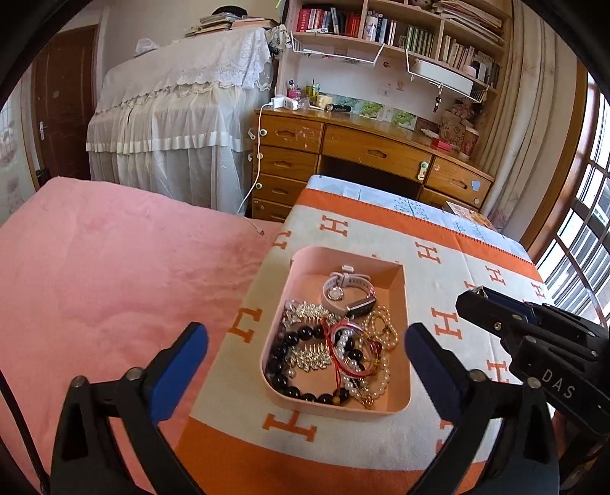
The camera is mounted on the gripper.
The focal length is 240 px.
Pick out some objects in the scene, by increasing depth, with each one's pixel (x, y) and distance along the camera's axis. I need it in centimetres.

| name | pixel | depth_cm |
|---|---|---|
| pink smartwatch | [333, 293] | 27.8 |
| pink plastic tray | [311, 266] | 28.9 |
| wooden desk | [296, 146] | 99.3 |

